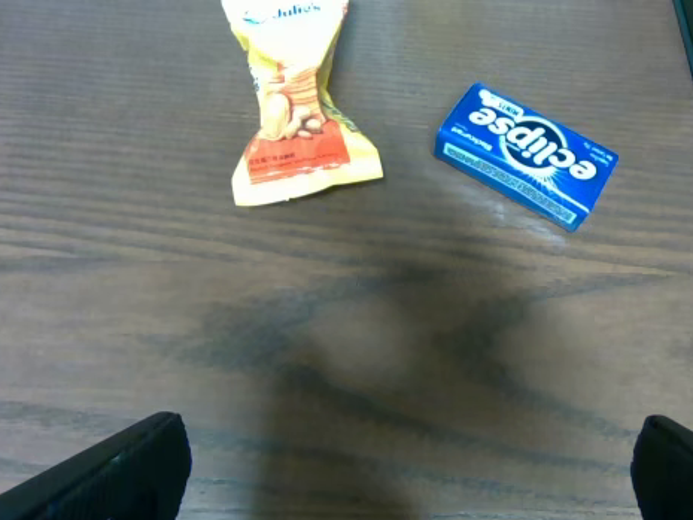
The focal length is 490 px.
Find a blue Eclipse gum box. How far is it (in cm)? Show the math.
Pixel: (508, 146)
Edge pixels: (451, 114), (599, 195)
Apparent size = sqrt((599 - 451)^2 + (195 - 114)^2) = 169 px
Real size: about 7.5 cm
Distance from the camera = focal length * real size / apparent size = 490 * 7.5 / 169 = 21.7 cm
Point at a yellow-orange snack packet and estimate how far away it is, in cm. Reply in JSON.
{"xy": [309, 154], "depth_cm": 21.0}
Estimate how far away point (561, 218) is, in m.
0.22
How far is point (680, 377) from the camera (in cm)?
20.2
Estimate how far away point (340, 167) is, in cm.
21.1
